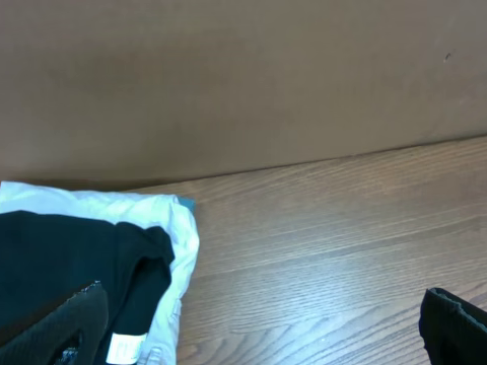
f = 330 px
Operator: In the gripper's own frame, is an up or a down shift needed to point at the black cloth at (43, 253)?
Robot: Move the gripper down.
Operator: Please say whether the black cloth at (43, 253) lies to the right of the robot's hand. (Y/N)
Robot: N
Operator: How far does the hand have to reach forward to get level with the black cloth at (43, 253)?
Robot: Still 201mm.
